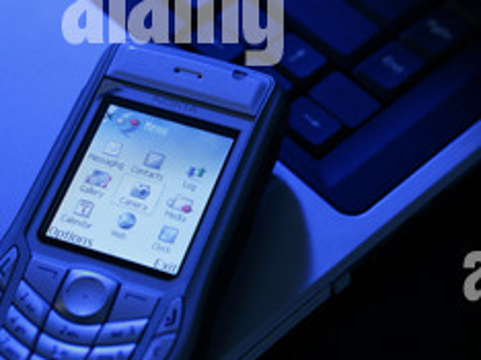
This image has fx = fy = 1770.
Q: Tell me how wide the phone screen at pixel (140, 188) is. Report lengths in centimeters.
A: 3.6 cm.
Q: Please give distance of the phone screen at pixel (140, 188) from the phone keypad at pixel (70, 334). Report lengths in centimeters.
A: 4.4 cm.
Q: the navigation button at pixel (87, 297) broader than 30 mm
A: No.
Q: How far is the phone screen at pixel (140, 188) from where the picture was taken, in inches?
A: 17.4 in.
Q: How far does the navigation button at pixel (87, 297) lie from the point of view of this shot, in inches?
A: 16.7 in.
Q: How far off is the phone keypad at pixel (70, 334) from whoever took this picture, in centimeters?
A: 41.7 cm.
